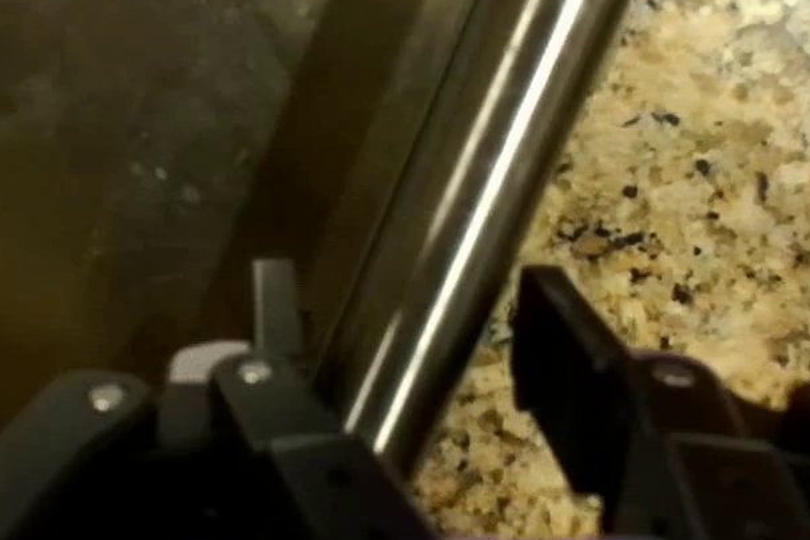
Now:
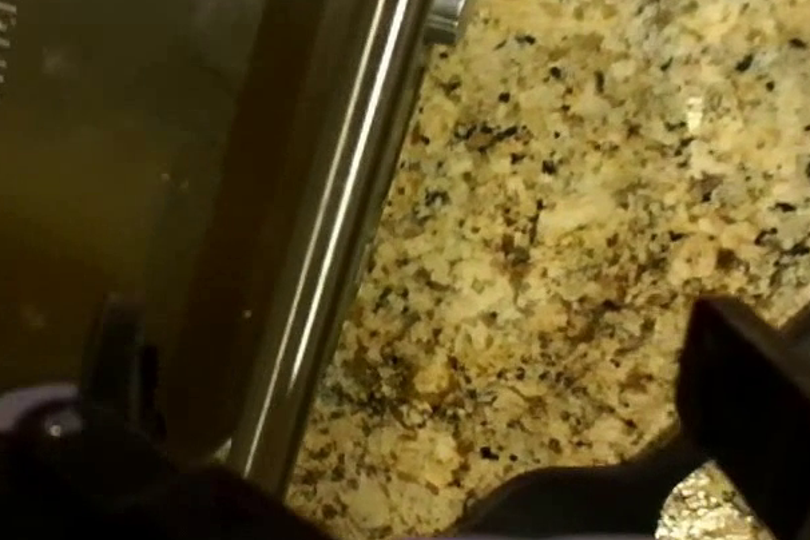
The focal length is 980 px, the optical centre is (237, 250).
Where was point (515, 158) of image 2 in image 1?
[636, 275]
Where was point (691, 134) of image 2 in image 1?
out of view
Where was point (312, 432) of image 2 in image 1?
out of view
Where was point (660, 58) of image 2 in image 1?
out of view
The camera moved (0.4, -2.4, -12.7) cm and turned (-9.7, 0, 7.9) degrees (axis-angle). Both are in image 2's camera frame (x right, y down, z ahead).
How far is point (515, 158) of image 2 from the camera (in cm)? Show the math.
Match in image 1: (636, 275)
Lens distortion: small
Without the rotation = (636, 275) rotated by (9.7, 0, -7.9) degrees = (630, 52)
Parallax in x = 630 - 515 = 115 px
Pixels from centre = 630 - 237 = 393 px
Depth = (focal length · move right - pixels from centre · move ahead) / parallax = (980 · 0.4 - 393 · (-12.7)) / 115 = (392 - (-4991.1)) / 115 = 5383.1 / 115 = 46.8 cm
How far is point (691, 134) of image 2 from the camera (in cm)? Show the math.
Match in image 1: out of view, so can't triangulate
Estimated depth ≈ 45.3 cm
